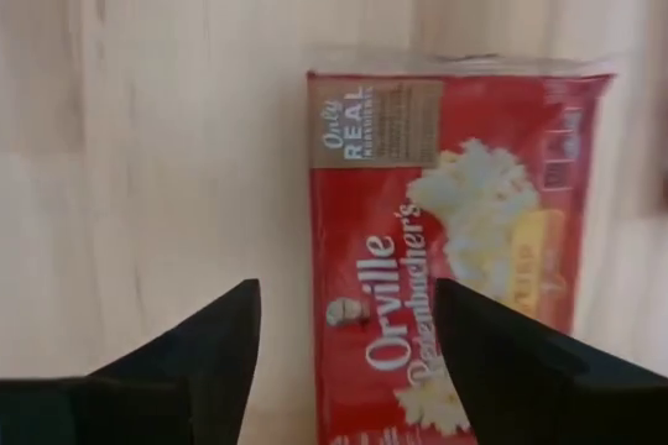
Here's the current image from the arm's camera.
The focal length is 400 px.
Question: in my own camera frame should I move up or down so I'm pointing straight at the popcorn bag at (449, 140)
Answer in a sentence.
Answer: From the wrist cam's viewpoint, getting the tool on the popcorn bag at (449, 140) means going up.

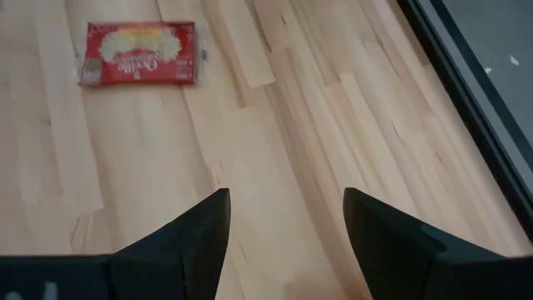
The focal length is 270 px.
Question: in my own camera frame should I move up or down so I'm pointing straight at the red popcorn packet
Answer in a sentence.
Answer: From the wrist cam's viewpoint, getting the tool on the red popcorn packet means going up.

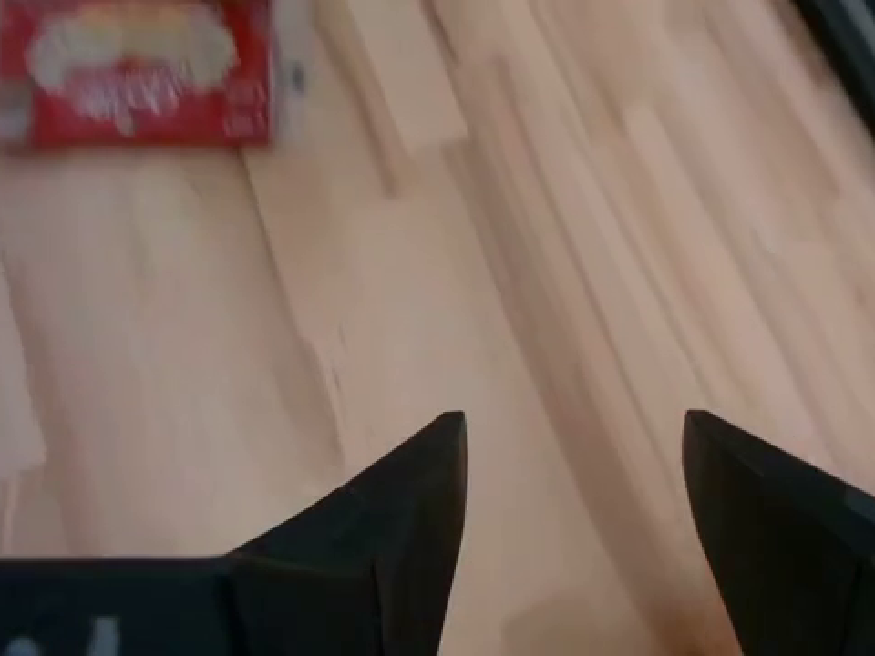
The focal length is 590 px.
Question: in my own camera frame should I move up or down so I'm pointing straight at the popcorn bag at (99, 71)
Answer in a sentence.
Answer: From the wrist cam's viewpoint, getting the tool on the popcorn bag means going up.

